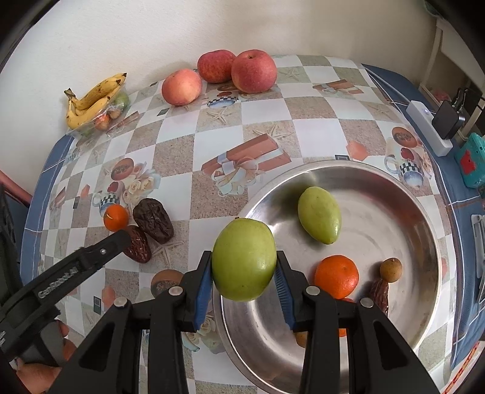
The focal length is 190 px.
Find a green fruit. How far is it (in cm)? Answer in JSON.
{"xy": [245, 248], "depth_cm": 9.8}
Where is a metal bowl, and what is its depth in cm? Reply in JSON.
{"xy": [384, 223], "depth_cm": 15.9}
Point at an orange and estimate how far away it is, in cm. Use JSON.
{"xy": [115, 218], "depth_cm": 19.2}
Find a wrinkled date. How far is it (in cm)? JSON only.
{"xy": [150, 215], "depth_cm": 18.3}
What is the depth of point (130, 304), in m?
0.063
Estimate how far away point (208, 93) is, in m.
0.294
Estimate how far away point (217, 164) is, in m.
0.219
